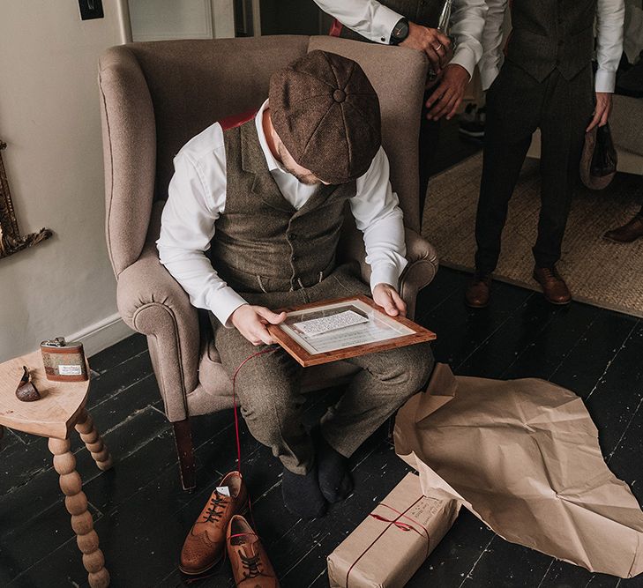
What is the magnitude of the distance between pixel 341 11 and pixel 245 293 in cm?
82

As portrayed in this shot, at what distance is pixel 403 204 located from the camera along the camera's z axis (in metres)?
1.70

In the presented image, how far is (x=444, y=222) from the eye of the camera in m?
2.97

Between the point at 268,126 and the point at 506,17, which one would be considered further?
the point at 506,17

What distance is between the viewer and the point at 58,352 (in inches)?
49.4

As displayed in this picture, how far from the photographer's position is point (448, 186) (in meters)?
3.35

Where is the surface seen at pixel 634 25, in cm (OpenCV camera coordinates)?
(154, -132, 313)

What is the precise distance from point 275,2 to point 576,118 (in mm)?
2720

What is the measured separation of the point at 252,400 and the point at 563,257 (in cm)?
183

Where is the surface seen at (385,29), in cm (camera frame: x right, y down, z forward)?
(17, -70, 168)

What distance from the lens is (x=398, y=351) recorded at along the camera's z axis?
1427 mm

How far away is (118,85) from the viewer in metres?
1.38

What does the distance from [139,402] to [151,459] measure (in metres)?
0.25

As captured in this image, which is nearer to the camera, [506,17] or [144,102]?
[144,102]

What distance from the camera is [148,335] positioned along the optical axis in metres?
1.36

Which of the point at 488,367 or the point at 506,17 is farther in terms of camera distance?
the point at 506,17

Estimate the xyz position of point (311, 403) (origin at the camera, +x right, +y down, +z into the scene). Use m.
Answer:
(-0.03, 0.32, 1.84)

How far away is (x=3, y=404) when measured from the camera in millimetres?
1218

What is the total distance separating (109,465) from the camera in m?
1.60

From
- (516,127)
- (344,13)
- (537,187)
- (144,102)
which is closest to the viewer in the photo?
(144,102)

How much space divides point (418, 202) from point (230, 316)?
0.67 meters

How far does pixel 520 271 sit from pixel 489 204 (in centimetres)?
46

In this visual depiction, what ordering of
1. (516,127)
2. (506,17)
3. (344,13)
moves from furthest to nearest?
(506,17), (516,127), (344,13)
